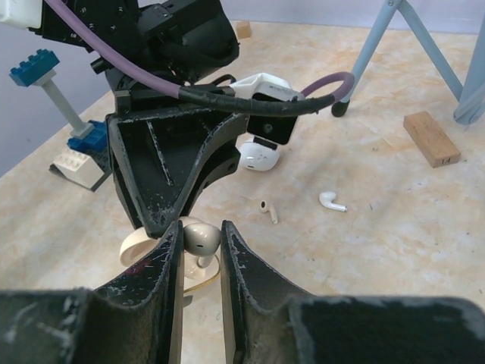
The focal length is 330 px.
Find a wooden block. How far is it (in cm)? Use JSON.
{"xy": [442, 155], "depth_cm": 33.8}
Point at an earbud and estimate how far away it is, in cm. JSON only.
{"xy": [201, 233], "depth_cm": 14.1}
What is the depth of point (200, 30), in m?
0.28
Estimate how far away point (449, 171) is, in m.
0.34
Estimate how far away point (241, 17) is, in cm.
76.3
